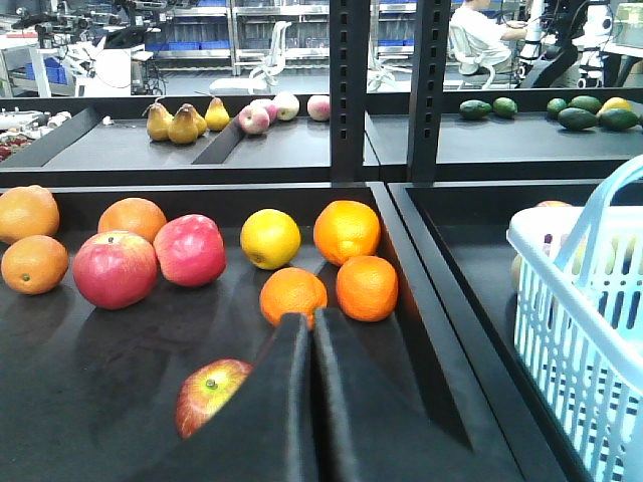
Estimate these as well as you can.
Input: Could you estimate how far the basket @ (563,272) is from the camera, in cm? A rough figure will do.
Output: Approximately 39 cm.
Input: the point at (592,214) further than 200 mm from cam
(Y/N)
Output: Y.
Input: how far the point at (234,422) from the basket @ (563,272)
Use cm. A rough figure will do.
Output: Around 38 cm, point to point.
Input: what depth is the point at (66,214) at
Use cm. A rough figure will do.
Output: Depth: 82 cm.
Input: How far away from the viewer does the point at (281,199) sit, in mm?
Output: Maybe 820 mm.
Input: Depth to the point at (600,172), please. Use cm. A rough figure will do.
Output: Approximately 90 cm.
